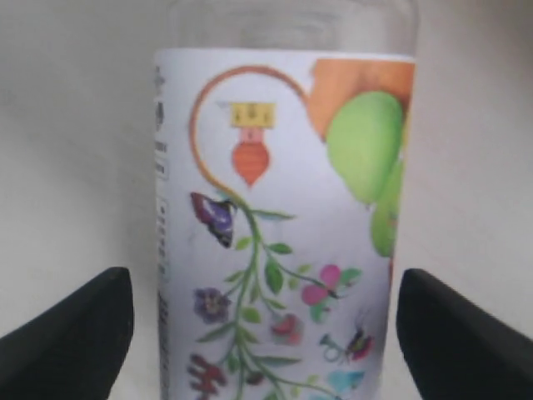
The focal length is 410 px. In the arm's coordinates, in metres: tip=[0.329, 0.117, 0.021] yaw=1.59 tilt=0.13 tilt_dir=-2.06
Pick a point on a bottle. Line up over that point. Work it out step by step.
Bottle: pixel (284, 97)
Where the gripper would land: (270, 299)
Offset right in the picture ~ 0.004 m
Offset up in the picture ~ 0.060 m
Picture right, in the arm's axes = (cos(yaw), sin(yaw)) = (cos(1.59), sin(1.59)) = (-0.019, 1.000)
Picture up, in the arm's axes = (-sin(yaw), cos(yaw)) = (-1.000, -0.019)
Move = offset right * picture right + offset up * picture up = 0.004 * (-0.019, 1.000) + 0.060 * (-1.000, -0.019) = (-0.060, 0.003) m
New position = tip + move = (0.329, 0.117) + (-0.060, 0.003) = (0.269, 0.120) m
Length of the move = sqrt((-0.060)**2 + 0.003**2) = 0.060 m
Already lined up (within 0.02 m)? 0.060 >= 0.02, so no
